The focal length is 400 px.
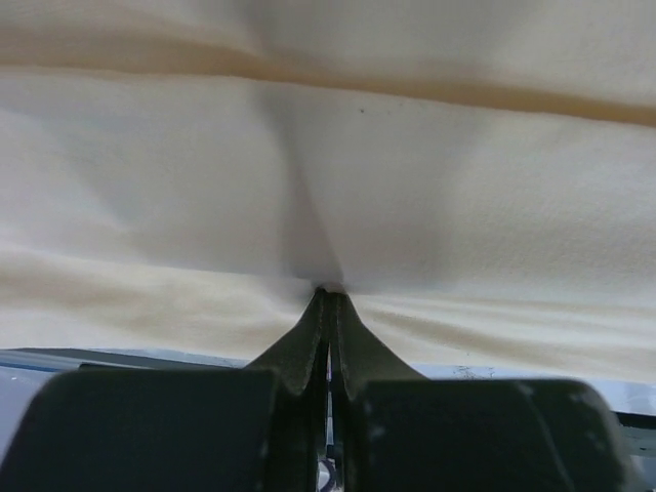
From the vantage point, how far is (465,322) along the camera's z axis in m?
0.145

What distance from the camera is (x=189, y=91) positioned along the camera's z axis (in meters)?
0.080

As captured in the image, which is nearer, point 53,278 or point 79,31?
point 79,31

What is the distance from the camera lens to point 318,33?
0.073 meters

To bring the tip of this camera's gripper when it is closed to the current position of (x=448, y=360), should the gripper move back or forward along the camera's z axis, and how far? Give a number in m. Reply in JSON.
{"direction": "forward", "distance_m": 0.019}

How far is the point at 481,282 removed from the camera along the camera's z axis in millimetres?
115

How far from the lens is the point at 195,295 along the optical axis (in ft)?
0.488

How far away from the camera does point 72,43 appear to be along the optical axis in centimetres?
7.9

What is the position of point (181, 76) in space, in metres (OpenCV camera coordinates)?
(-0.030, -0.034, 0.079)

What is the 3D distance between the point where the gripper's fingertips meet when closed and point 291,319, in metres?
0.018

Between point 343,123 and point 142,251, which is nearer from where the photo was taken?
point 343,123

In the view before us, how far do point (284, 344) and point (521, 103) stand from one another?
7.2 cm

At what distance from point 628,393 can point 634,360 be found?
0.347ft

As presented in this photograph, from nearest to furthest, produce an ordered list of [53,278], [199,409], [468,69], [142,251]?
[199,409], [468,69], [142,251], [53,278]

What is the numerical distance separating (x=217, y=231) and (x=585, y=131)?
0.302ft

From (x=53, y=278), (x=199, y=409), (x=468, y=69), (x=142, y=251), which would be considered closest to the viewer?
(x=199, y=409)

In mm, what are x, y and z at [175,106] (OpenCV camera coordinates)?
(-33, -29, 83)

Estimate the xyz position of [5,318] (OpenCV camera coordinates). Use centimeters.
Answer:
(-13.5, 2.9, 16.3)

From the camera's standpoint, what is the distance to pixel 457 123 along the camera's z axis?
0.268 ft

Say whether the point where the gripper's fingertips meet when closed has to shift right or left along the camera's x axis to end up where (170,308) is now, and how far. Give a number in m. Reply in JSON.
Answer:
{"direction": "left", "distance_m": 0.061}

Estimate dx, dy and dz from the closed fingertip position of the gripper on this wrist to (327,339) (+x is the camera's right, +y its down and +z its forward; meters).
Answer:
(0.000, 0.004, -0.051)

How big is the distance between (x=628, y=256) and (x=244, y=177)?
0.319 ft

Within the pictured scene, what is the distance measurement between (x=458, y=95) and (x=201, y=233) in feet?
0.252

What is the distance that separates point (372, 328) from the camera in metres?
0.156

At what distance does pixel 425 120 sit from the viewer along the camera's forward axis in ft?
0.269

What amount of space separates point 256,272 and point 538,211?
8.2cm

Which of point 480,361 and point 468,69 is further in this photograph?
point 480,361
